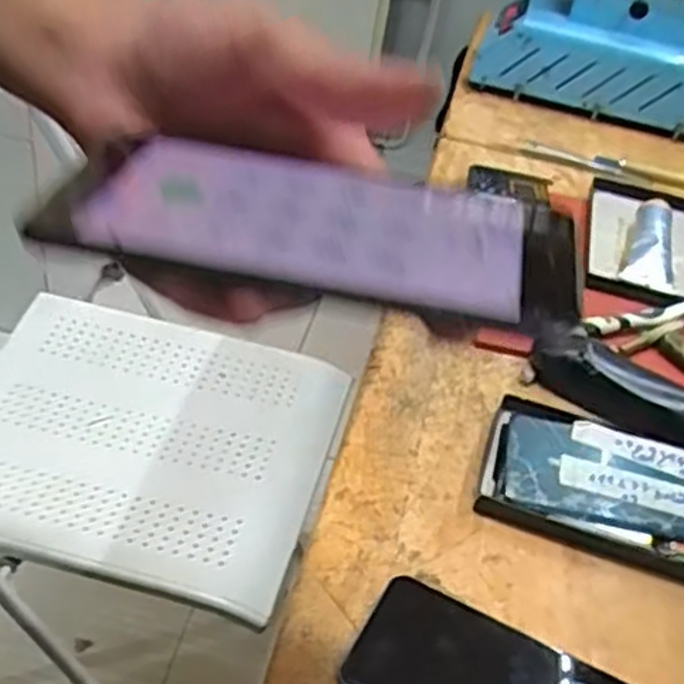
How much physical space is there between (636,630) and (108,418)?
624 millimetres

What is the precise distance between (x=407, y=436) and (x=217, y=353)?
505 millimetres

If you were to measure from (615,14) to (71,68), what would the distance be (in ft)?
2.284

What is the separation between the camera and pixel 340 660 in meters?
0.411

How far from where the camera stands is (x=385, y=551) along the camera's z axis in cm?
47.1

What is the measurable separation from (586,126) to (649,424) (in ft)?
1.469

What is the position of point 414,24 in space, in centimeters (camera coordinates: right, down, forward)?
(16.0, -70.3, 208.9)

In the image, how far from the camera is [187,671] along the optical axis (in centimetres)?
112.1

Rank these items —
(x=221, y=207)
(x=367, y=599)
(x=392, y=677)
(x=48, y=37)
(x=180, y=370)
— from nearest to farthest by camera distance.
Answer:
1. (x=221, y=207)
2. (x=48, y=37)
3. (x=392, y=677)
4. (x=367, y=599)
5. (x=180, y=370)

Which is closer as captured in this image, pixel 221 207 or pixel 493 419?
pixel 221 207

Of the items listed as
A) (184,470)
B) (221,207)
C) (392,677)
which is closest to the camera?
(221,207)

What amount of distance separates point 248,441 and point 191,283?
2.232 feet

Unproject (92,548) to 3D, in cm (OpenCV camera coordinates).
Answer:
(-22.6, 18.9, 77.3)

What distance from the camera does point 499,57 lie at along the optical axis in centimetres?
92.4

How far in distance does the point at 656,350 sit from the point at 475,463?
0.612 feet

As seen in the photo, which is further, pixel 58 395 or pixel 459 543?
pixel 58 395

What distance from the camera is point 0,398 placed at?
3.029ft

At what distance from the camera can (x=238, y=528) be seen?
0.817 m

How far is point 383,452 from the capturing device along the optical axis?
0.528m

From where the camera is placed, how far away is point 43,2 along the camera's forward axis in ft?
1.058

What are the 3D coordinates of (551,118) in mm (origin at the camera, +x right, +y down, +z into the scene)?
(208, -218, 915)

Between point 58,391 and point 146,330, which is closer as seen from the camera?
point 58,391

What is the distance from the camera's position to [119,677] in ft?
3.636
